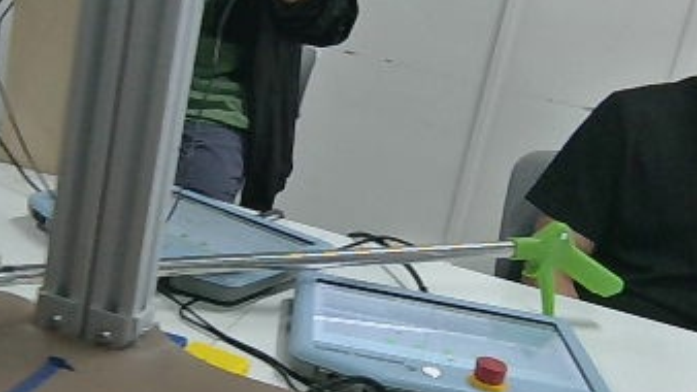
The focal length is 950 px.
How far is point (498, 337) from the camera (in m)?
0.96
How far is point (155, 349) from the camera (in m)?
0.58
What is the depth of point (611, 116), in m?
1.44
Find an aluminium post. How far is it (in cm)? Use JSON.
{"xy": [126, 36], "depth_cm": 53.0}
